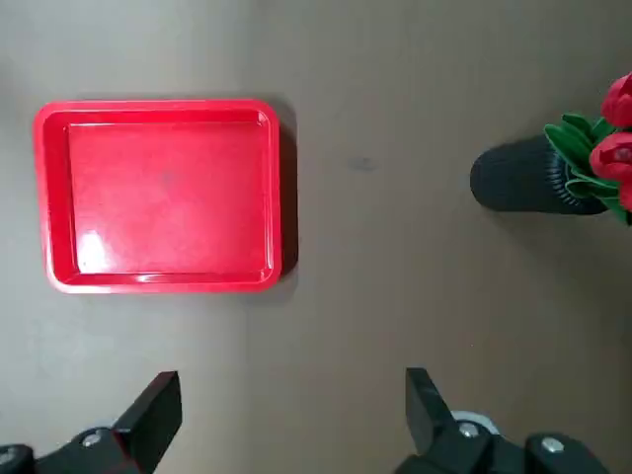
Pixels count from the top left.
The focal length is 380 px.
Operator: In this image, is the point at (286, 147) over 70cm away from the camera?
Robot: no
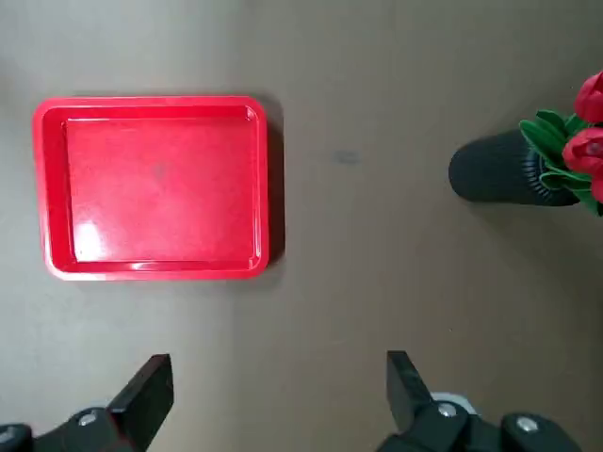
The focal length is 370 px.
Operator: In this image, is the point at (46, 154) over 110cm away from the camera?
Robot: no
